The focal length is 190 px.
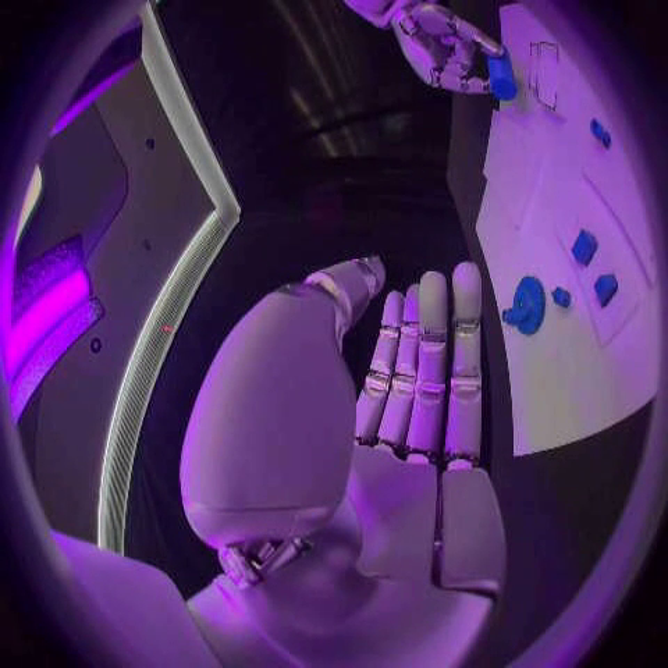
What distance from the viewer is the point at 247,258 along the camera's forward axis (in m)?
1.177

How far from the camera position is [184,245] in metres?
1.173

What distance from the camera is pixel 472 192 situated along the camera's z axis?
0.324 meters

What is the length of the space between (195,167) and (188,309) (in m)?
1.018

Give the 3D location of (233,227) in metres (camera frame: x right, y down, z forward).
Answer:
(-0.940, -0.777, 1.471)

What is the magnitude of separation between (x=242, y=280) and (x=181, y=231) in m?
0.770

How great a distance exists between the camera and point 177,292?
1.123 metres

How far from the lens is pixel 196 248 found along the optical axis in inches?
48.41

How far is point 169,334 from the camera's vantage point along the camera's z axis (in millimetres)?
1073

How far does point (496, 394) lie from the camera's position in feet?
0.828

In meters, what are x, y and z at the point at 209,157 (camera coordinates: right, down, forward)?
(-1.157, -1.289, 1.204)

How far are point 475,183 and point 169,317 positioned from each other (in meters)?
1.746

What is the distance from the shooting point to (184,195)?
1104 mm

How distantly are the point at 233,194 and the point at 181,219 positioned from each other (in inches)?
20.57

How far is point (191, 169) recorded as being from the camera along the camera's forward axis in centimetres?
109.7

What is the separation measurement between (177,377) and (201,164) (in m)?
1.456

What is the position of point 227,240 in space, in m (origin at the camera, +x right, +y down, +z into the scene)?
(-0.940, -0.650, 1.402)
